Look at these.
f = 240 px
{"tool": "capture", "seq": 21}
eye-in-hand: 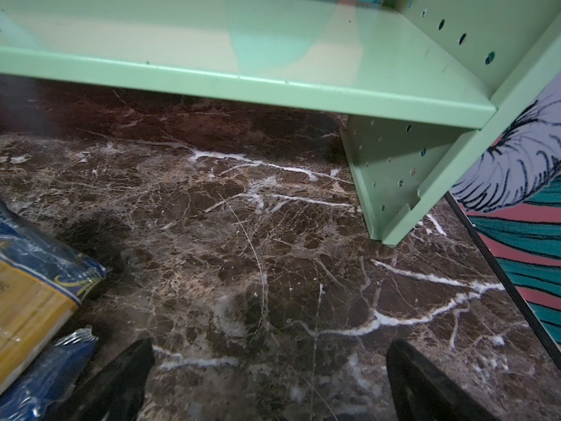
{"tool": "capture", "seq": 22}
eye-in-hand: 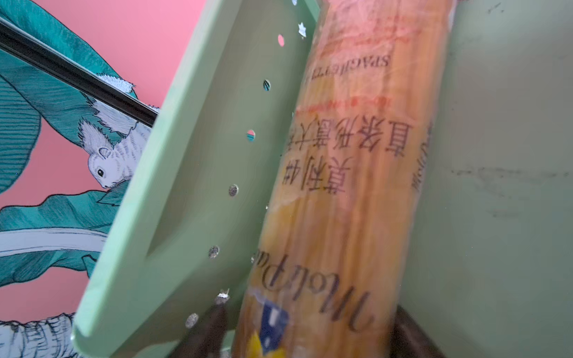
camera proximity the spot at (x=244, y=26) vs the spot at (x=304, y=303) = spot at (x=304, y=303)
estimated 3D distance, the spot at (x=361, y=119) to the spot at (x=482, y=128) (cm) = 6.3
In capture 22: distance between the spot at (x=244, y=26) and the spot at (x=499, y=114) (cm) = 12.7
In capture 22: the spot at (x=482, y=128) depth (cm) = 10.6
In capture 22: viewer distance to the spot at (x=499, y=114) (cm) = 10.3
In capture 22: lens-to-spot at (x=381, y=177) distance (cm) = 8.9
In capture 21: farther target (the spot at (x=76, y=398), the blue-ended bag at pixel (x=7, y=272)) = blue-ended bag at pixel (x=7, y=272)
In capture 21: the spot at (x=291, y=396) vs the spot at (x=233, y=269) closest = spot at (x=291, y=396)
